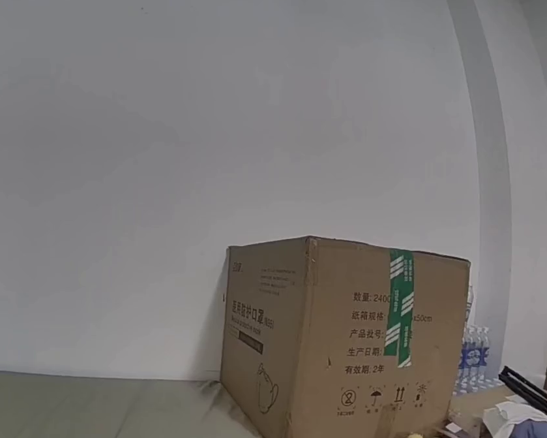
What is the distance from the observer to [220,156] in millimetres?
1376

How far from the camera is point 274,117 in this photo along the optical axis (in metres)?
1.49

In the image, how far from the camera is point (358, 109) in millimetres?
1685

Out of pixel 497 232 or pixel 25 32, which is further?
pixel 497 232

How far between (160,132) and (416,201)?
121.9 cm

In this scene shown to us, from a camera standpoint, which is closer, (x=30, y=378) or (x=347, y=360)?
(x=347, y=360)

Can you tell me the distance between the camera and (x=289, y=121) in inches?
59.84

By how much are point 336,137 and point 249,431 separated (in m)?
1.22

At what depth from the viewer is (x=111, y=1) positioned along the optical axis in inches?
50.52

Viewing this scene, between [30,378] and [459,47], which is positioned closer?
[30,378]

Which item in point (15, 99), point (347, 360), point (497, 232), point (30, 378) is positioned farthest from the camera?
point (497, 232)

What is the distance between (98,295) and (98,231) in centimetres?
22.2

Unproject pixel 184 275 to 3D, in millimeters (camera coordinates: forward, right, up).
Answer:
(1267, -312, -196)

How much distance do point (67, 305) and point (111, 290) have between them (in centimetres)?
16.4

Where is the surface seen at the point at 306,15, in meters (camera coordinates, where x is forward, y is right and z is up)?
(1.654, 0.206, 0.968)

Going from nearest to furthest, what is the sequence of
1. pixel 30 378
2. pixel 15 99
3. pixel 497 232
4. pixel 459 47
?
pixel 30 378, pixel 15 99, pixel 497 232, pixel 459 47

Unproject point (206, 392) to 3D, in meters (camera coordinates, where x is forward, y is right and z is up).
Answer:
(1.094, -0.201, -0.558)

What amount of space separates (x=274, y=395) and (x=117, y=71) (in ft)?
4.01

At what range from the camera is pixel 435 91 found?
1.97m

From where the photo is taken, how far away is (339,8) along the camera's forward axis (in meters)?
1.75

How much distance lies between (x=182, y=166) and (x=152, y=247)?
31.1cm

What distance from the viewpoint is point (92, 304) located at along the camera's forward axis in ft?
3.67

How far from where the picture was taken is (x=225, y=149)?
1388 mm
